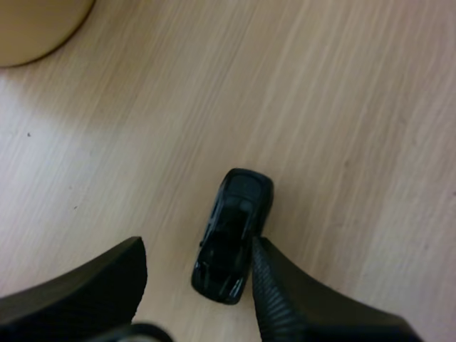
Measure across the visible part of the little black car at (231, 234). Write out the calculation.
Actual span ≈ 6.6 cm
Endpoints: (210, 299), (253, 171)
Span in the image = sqrt((253 - 210)^2 + (299 - 171)^2) = 135 px
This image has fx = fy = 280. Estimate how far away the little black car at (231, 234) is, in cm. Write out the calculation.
Distance from the camera = focal length * actual span / span in the image = 280 * 6.6 / 135 = 13.7 cm
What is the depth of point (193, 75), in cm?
17.2
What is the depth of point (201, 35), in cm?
17.6
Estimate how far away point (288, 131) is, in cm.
15.6
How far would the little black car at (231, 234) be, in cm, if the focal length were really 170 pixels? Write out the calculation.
Distance from the camera = focal length * actual span / span in the image = 170 * 6.6 / 135 = 8.3 cm
